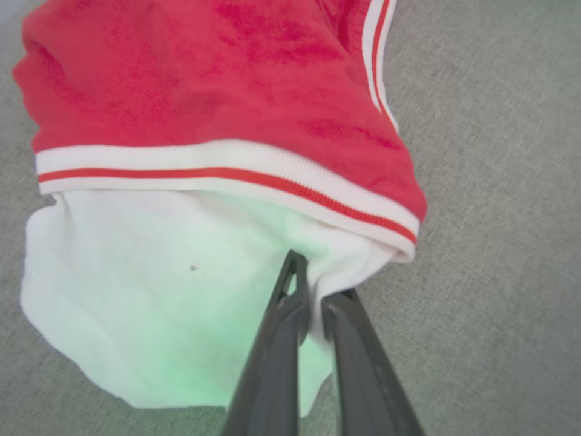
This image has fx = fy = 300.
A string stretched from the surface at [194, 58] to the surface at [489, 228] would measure 173mm.
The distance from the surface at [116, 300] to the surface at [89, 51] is 109mm.
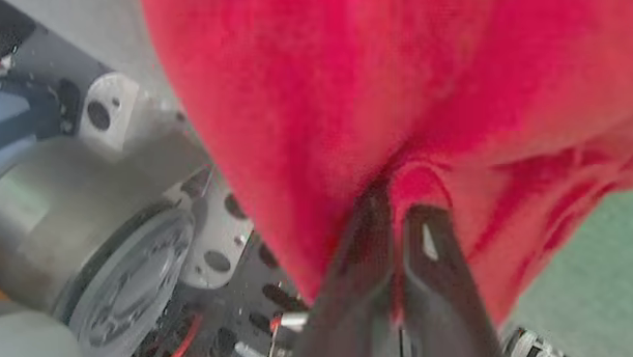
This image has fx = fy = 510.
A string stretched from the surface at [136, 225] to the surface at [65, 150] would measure 71mm.
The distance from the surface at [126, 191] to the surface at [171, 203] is 31mm.
